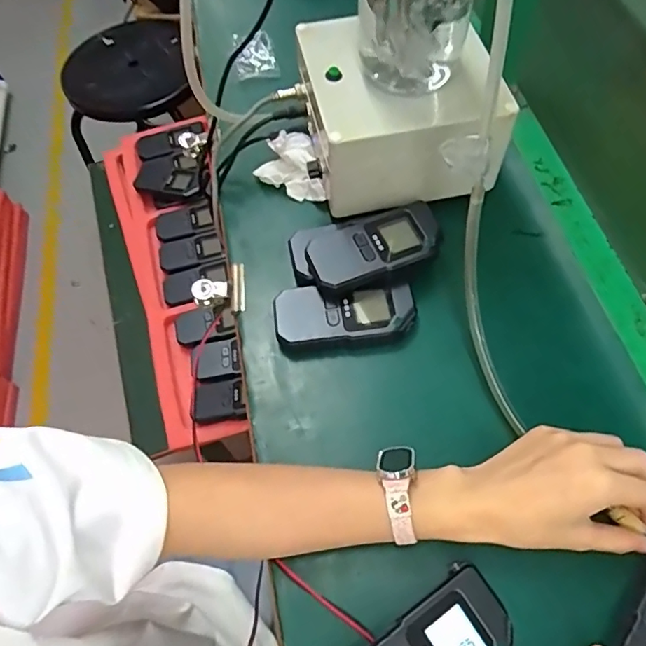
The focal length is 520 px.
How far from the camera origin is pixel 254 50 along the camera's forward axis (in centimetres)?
60.7

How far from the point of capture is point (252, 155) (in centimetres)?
51.6

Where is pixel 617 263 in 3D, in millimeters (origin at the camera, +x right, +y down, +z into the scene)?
(263, -54, 456)

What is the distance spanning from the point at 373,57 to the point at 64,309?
3.737 ft

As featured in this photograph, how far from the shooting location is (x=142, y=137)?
0.880 m

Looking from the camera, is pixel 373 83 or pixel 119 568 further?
pixel 373 83

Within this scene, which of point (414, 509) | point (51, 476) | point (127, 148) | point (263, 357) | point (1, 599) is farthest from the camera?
point (127, 148)

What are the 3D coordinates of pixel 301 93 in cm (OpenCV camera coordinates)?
(-2.0, -21.9, 49.4)

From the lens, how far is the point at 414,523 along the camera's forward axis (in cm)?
33.0

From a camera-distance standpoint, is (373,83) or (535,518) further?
(373,83)

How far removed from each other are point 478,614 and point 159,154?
2.604 feet

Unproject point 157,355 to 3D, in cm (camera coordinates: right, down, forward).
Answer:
(-23.1, 4.4, 74.3)

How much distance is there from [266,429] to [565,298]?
0.276 m

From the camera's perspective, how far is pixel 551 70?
0.594 meters

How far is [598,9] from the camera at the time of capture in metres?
0.545

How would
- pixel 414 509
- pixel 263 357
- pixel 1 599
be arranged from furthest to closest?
pixel 263 357 > pixel 414 509 > pixel 1 599

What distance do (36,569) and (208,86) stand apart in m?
0.591

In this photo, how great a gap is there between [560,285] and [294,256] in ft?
0.772

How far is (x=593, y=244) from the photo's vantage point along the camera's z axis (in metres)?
0.468

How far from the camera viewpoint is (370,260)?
16.83 inches

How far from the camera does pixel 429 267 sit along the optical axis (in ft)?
1.454

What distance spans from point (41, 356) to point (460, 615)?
1.208 metres

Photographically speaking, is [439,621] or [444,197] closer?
[439,621]
